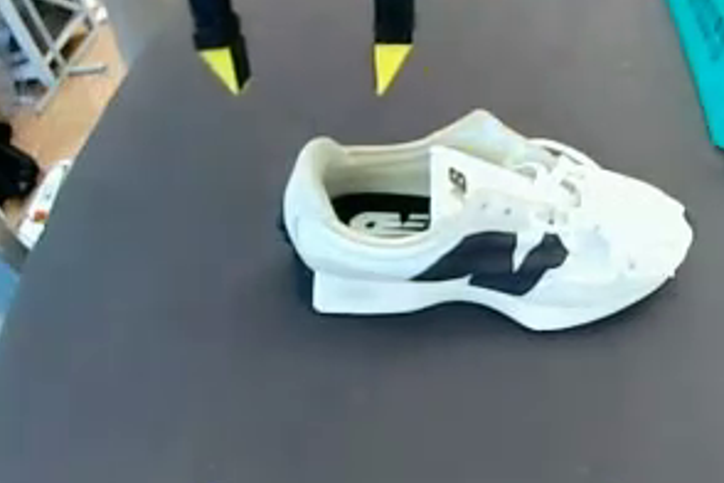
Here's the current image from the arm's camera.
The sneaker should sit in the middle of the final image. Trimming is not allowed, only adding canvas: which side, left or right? Right
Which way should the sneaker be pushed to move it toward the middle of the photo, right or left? Left
